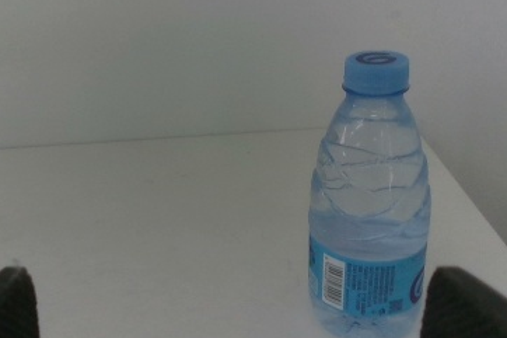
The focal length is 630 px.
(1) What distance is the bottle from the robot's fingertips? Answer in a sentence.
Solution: Measured from the fingertips, the bottle is 23.4cm away.
